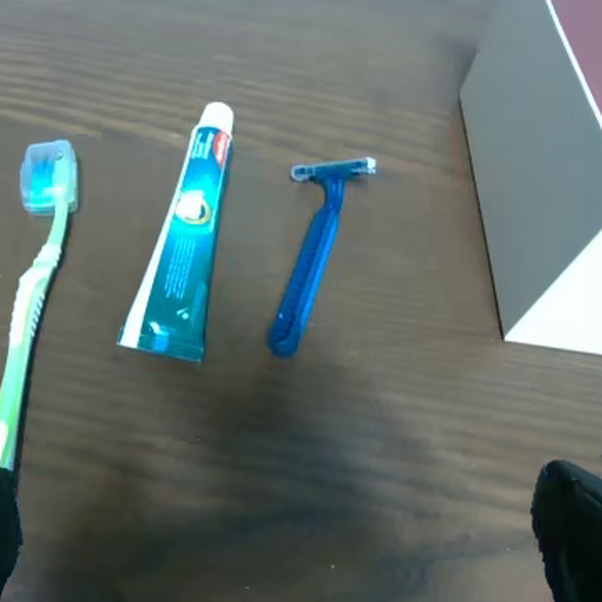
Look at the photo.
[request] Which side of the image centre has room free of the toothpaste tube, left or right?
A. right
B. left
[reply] A
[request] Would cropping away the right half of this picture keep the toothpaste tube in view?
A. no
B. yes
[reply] B
